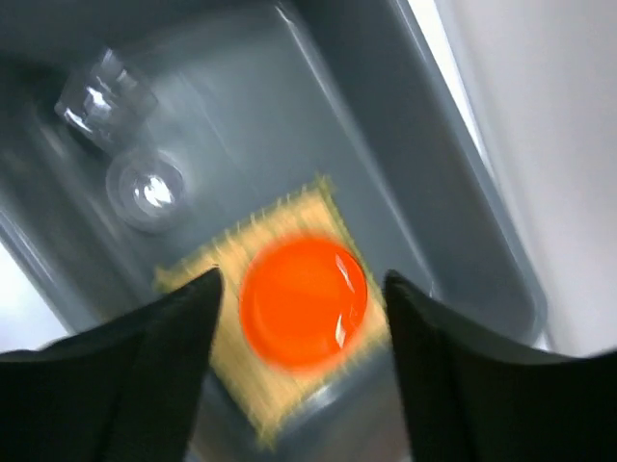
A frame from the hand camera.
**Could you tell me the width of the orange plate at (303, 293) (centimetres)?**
About 14.5 centimetres across.

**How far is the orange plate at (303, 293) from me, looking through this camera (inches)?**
About 16.5 inches.

